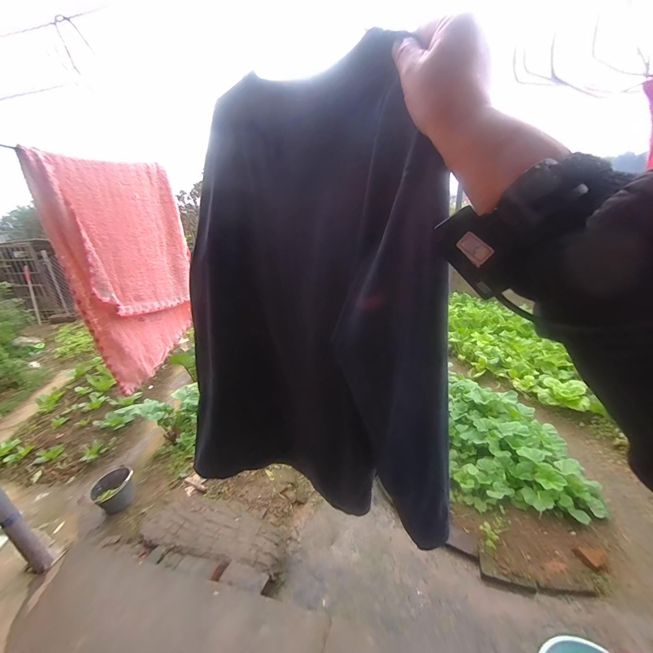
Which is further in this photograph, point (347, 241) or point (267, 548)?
point (267, 548)

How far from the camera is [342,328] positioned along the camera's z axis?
34.6cm

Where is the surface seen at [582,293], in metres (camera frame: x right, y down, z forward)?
(0.165, -0.021, 0.187)

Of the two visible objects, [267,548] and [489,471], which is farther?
[489,471]

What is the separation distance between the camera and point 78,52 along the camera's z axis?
1.637ft

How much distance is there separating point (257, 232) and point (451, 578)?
2137 millimetres

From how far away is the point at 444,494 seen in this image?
46.1 cm

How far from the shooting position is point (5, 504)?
145.9 cm

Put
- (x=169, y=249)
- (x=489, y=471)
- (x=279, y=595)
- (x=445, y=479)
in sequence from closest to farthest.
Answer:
1. (x=445, y=479)
2. (x=169, y=249)
3. (x=279, y=595)
4. (x=489, y=471)

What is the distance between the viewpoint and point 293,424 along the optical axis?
0.547 meters

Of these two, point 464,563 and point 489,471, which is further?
point 489,471

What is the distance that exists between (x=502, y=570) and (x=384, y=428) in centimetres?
191.8

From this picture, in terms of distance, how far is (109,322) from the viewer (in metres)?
0.547

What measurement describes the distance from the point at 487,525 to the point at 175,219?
7.331 ft

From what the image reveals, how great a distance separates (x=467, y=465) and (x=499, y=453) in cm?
27.5

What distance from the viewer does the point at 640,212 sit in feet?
0.533

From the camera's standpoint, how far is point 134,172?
601mm

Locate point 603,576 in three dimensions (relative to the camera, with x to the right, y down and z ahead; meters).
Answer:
(1.466, 1.323, 1.537)

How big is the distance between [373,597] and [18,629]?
1.666m

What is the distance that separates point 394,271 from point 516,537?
7.133 feet

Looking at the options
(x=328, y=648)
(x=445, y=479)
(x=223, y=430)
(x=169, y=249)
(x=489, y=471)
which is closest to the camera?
(x=445, y=479)

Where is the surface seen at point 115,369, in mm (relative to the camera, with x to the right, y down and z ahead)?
(-420, 86, 578)

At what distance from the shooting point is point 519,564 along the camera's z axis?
5.285 feet
